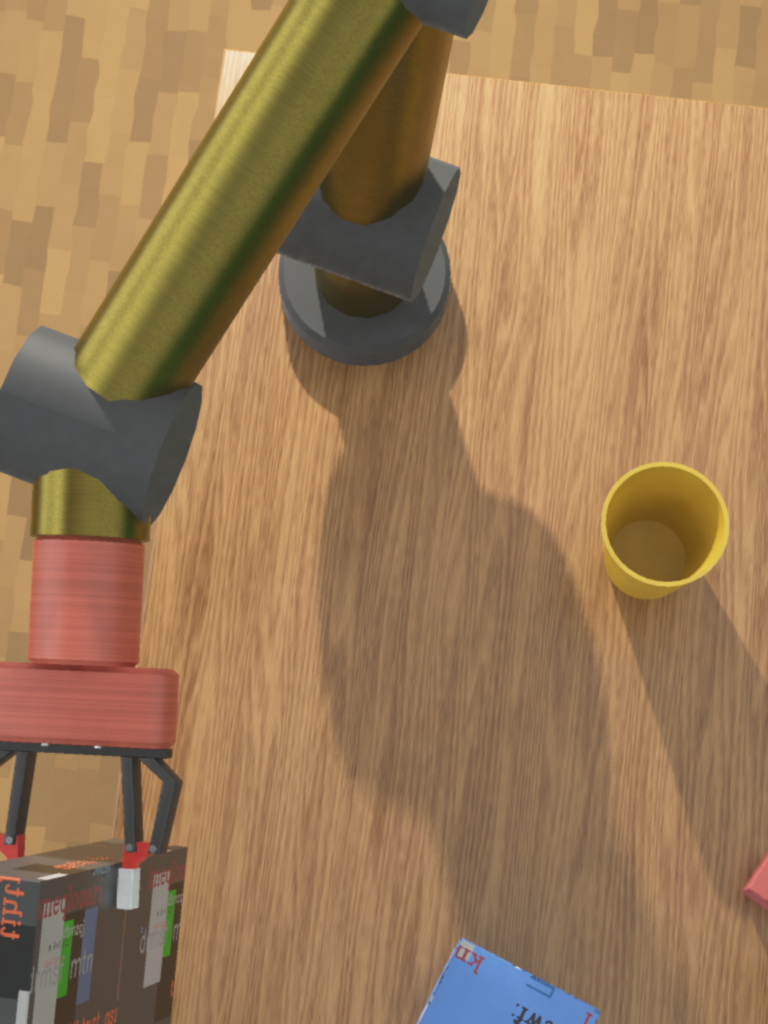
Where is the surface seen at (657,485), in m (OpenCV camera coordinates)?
(0.190, -0.018, 1.541)

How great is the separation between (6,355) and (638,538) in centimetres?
108.9

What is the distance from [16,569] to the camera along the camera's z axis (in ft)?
7.951

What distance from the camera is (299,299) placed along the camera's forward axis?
161.0 cm

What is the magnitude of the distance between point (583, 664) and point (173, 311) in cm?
44.1

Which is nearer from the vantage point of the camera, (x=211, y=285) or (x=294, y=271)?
(x=211, y=285)

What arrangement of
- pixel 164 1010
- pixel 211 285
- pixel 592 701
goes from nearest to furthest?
pixel 211 285
pixel 164 1010
pixel 592 701

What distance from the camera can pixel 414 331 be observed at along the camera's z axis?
5.266 feet

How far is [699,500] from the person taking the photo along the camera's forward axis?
1532 millimetres

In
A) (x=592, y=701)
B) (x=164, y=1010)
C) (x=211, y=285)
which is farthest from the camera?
(x=592, y=701)

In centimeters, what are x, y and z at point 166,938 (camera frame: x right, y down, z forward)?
(-14.3, 28.0, 145.7)

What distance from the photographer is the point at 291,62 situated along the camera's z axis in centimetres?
126.5

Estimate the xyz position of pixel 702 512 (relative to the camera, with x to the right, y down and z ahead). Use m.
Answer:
(0.221, 0.000, 1.539)

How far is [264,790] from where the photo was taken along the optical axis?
1.558 m

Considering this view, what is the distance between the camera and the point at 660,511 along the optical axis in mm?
1584

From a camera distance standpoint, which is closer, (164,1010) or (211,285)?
(211,285)

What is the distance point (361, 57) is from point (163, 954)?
59.6 cm

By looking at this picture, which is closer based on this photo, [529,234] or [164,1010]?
[164,1010]

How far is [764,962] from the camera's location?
1531mm

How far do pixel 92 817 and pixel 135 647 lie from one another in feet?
3.411

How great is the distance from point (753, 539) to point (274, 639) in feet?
1.160

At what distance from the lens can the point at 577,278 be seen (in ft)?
5.422

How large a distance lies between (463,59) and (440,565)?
112.9cm
